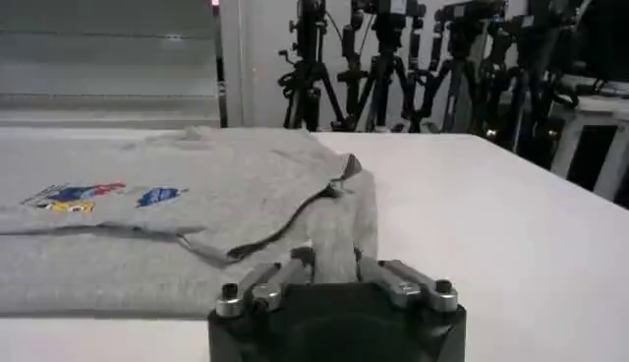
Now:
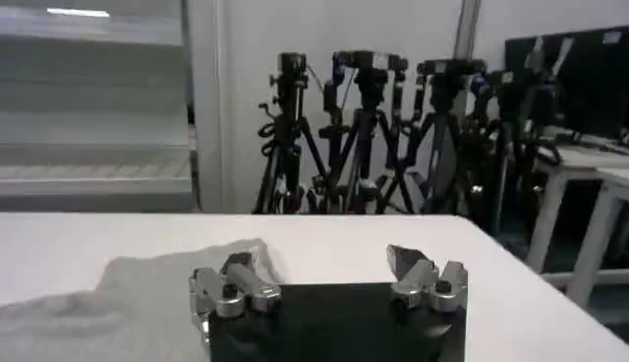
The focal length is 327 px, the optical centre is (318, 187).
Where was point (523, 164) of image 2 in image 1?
[539, 111]
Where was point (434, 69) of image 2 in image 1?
[453, 13]
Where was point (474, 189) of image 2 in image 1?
[488, 132]
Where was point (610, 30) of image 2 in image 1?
out of view
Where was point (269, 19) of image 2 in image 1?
out of view
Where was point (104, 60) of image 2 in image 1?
[130, 11]
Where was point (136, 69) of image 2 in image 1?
[160, 19]
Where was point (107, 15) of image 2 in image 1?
out of view
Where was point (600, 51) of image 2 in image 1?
out of view
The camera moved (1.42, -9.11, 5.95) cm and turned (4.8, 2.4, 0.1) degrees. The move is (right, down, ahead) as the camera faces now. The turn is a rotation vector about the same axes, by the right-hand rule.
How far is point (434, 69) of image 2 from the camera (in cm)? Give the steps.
Match in image 1: (453, 13)
Lens distortion: small
With the camera's turn undone = (453, 13) rotated by (-4.8, -2.4, -0.1) degrees = (432, 49)
Shift in y = 49 - 69 = -20 px
Pixels from centre = 49 - 187 = -138 px
Depth = (focal length * move down - pixels from centre * move ahead) / shift = (327 * (-9.11) - (-138) * 5.95) / (-20) = (-2978.97 - (-821.1)) / (-20) = -2157.87 / (-20) = 107.9 cm
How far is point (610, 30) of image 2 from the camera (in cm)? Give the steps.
Match in image 1: out of view, so can't triangulate
Depth: about 104.6 cm
